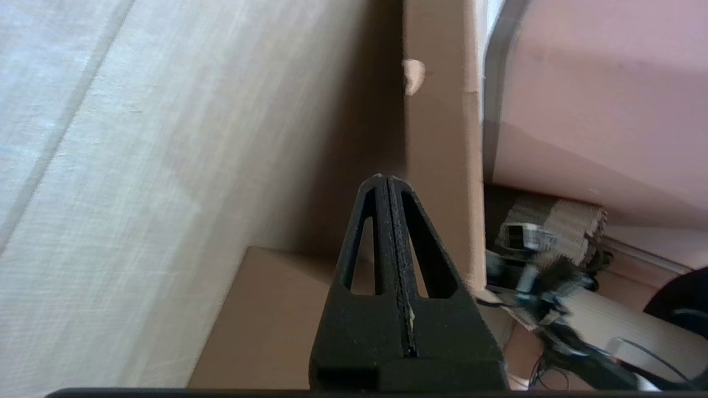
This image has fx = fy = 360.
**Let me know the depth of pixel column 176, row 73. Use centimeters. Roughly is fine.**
17 centimeters

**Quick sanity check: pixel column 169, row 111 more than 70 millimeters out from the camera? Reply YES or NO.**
YES

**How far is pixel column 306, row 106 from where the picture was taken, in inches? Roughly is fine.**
10 inches

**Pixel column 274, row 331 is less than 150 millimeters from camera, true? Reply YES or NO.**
NO

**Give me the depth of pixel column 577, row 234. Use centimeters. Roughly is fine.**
106 centimeters

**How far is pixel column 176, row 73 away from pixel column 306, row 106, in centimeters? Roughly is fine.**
11 centimeters

